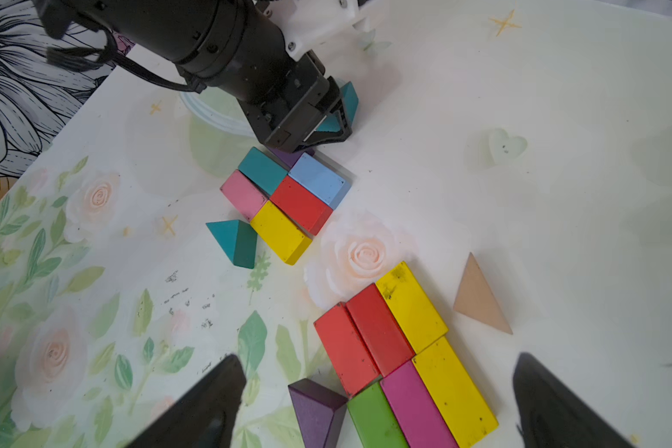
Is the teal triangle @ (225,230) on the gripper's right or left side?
Left
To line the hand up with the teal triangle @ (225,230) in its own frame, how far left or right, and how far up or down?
5.7 in left, 2.3 in down
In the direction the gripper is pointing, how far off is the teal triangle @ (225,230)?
Around 6.7 in
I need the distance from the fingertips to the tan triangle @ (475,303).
Around 5.0 in
